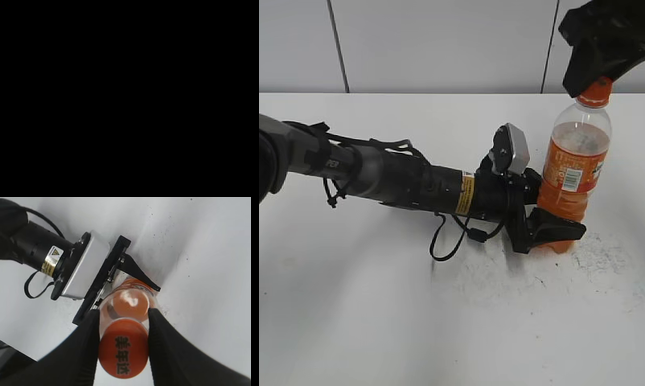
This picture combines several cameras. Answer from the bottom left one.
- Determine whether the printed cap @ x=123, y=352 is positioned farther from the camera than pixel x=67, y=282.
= Nope
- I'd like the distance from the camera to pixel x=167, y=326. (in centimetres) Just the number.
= 9.5
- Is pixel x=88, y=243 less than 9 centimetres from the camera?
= Nope
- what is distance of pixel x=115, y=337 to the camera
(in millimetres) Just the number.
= 105
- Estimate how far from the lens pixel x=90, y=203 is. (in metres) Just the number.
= 0.333
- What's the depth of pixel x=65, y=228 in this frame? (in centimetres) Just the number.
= 34.3
